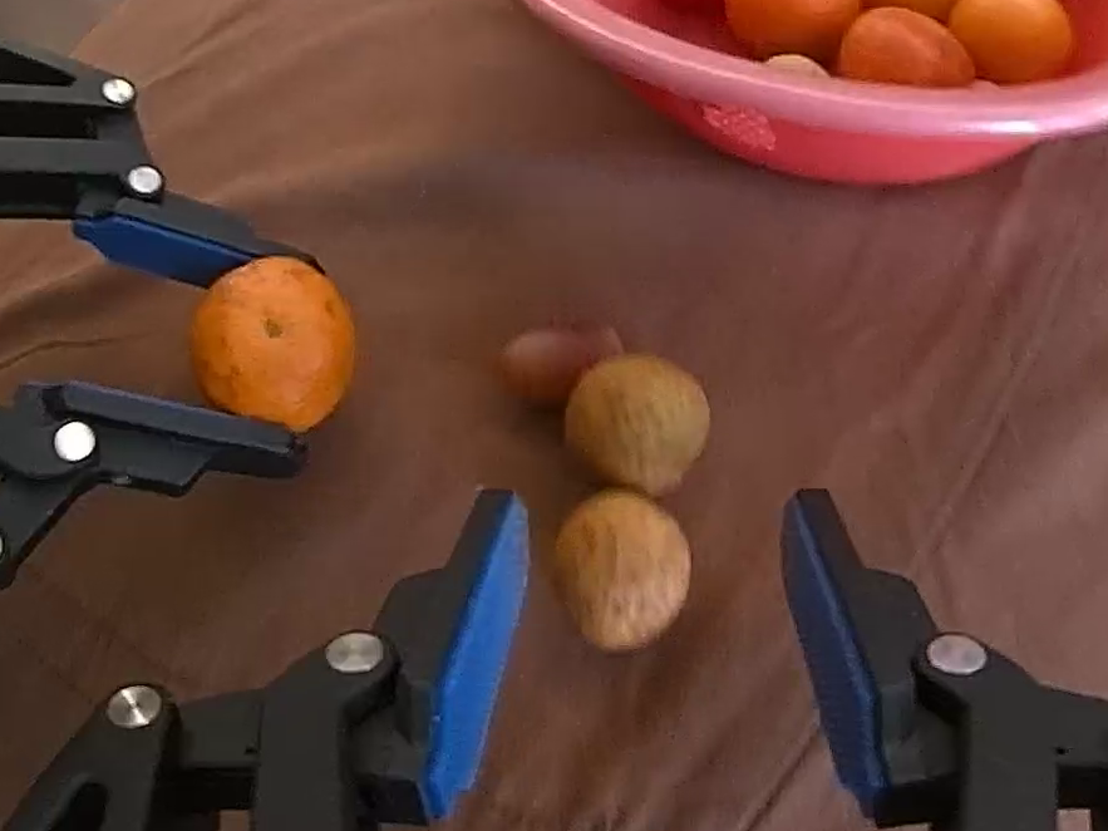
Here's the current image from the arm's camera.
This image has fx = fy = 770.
Can I get the width of the tan round fruit at pixel 617,556 (centimetres)? Tell me briefly. -> About 2.4 cm.
